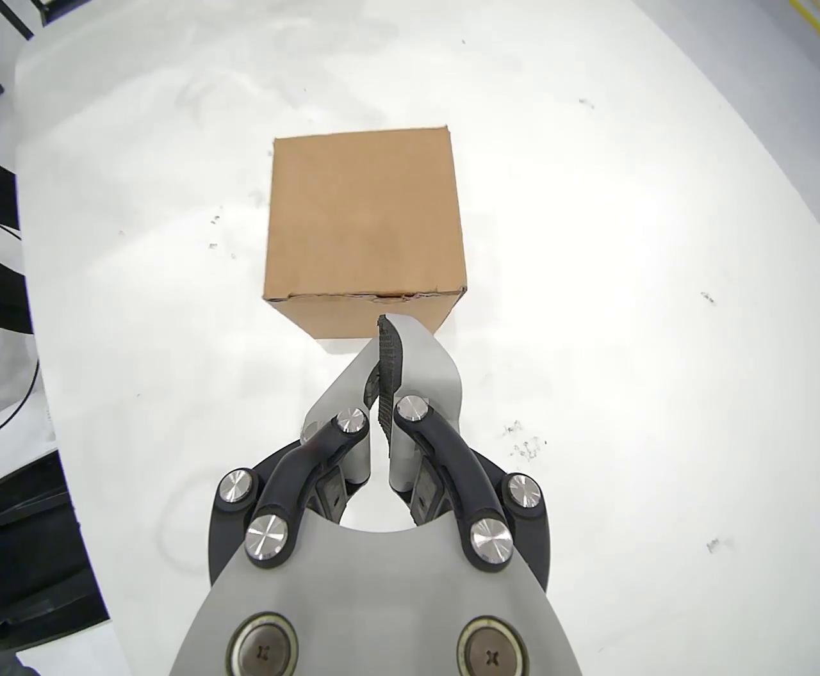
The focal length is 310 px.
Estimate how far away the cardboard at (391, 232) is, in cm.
13.1
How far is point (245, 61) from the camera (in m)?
0.253
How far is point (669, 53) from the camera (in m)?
0.239
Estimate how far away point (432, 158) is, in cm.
13.4
